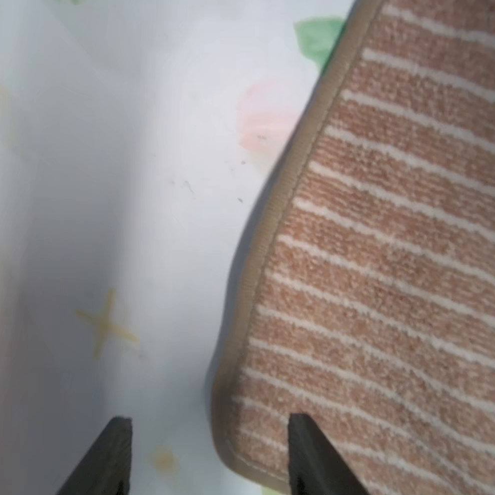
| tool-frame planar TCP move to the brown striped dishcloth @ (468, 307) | Right: 8.8 centimeters and up: 1.1 centimeters |
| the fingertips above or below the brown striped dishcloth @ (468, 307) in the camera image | Below |
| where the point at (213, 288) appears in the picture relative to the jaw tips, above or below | Above |
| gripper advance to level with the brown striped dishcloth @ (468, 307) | 2.8 centimeters |
